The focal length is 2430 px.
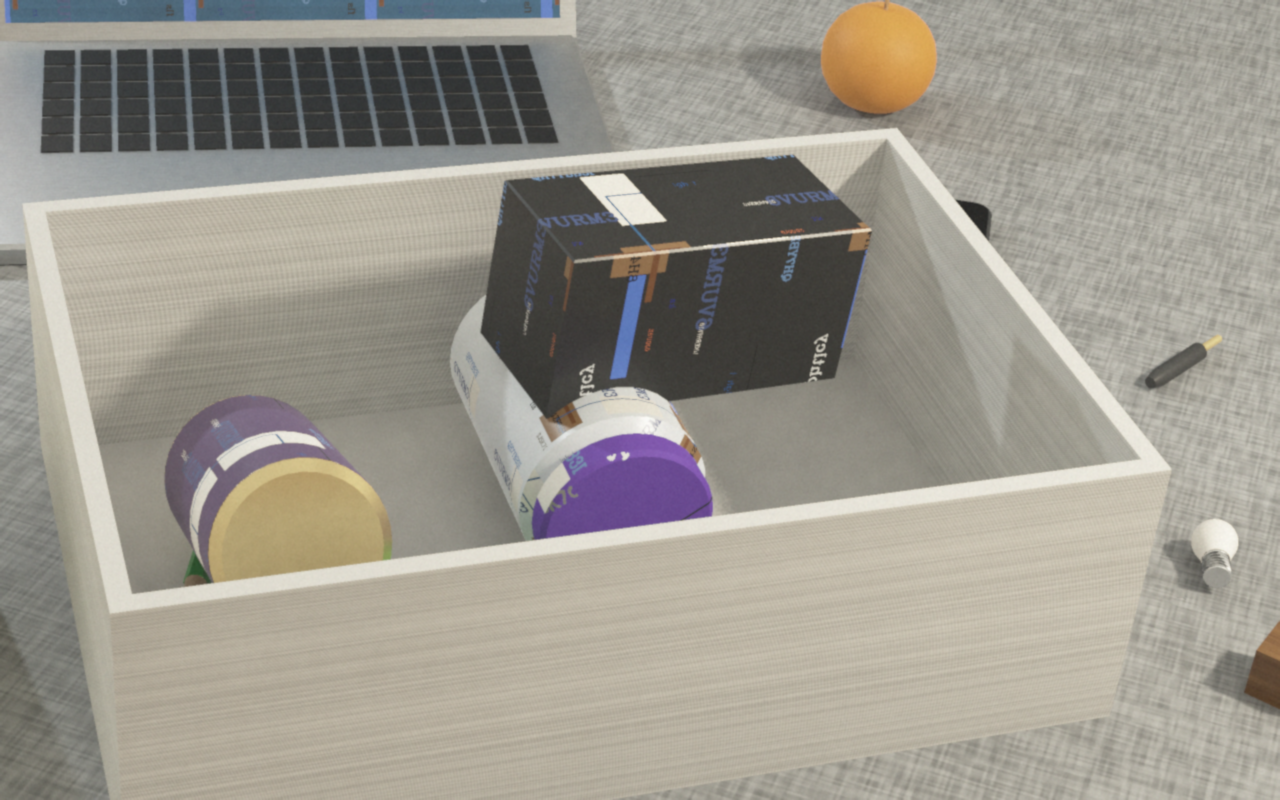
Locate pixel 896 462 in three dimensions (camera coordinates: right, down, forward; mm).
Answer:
(113, 28, 1074)

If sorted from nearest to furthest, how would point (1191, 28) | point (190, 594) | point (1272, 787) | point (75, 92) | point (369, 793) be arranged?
1. point (190, 594)
2. point (369, 793)
3. point (1272, 787)
4. point (75, 92)
5. point (1191, 28)

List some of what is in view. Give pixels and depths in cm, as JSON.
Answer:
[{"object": "box", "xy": [672, 280], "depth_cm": 92.9}, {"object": "laptop", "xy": [277, 93], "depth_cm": 128.9}]

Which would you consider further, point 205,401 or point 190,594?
point 205,401

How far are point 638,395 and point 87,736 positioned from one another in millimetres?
244

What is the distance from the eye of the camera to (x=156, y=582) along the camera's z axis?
3.174 ft

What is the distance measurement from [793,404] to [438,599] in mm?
331

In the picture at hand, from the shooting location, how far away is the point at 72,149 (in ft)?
4.014

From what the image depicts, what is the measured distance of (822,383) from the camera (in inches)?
44.13

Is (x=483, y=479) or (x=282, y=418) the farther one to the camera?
(x=483, y=479)

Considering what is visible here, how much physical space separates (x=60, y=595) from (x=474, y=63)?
477 millimetres

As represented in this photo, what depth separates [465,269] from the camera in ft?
3.429

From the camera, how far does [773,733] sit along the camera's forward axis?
89.7 cm

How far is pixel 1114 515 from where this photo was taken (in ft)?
2.910

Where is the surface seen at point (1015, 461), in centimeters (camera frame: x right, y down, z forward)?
(15.2, 2.5, 98.7)

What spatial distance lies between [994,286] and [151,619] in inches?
15.11

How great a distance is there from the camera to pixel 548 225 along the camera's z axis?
92.0 centimetres

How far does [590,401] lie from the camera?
939 millimetres
